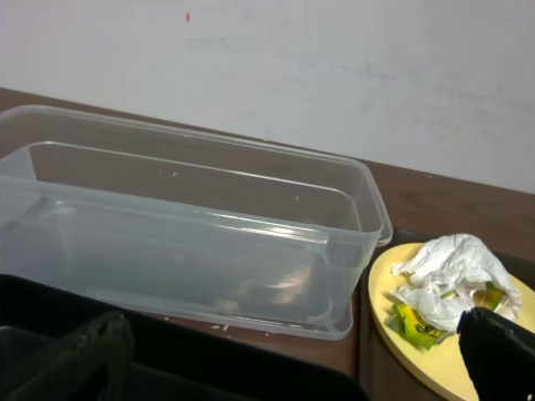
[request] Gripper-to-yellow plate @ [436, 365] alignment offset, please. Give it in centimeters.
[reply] 11.3 cm right, 16.9 cm down
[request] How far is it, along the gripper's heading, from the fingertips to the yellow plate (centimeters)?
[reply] 12.7 cm
